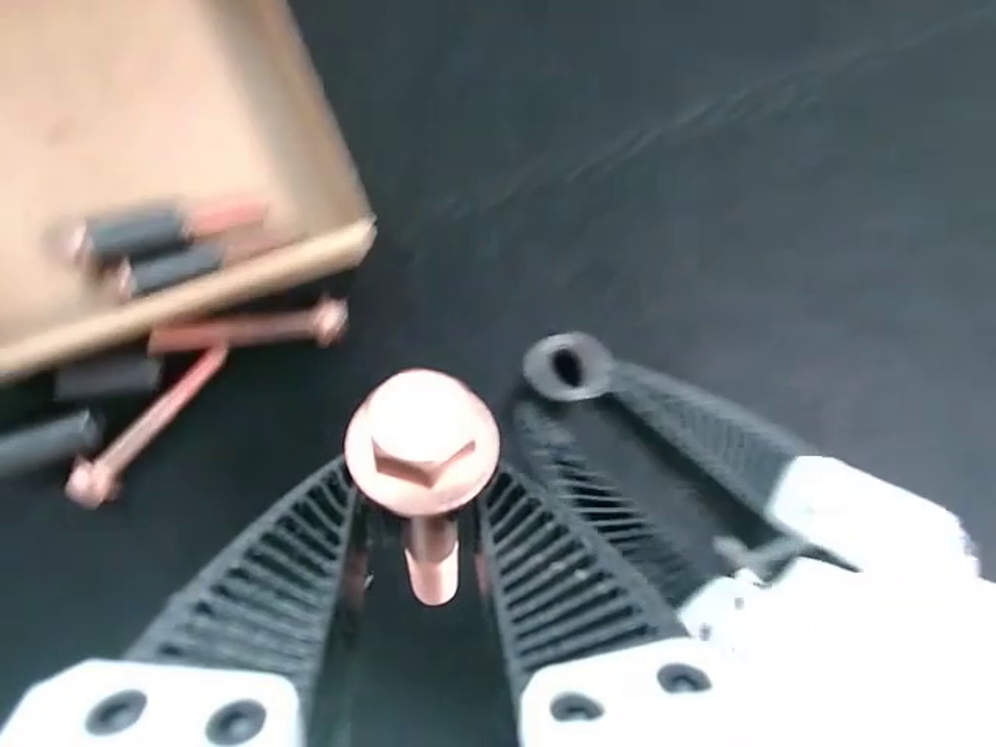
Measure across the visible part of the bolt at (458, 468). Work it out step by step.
True span ≈ 1.9 cm
Opposite edges: (385, 508), (498, 447)
Span in the image = √((498 − 385)² + (508 − 447)²) = 128 px
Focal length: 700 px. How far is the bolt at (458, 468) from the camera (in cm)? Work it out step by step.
Depth = focal length × true span ÷ span in the image = 700 × 1.9 ÷ 128 = 10.4 cm
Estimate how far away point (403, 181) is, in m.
0.302
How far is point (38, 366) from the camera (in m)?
0.263
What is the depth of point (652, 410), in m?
0.175
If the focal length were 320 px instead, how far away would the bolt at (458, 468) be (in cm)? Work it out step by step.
Depth = focal length × true span ÷ span in the image = 320 × 1.9 ÷ 128 = 4.8 cm
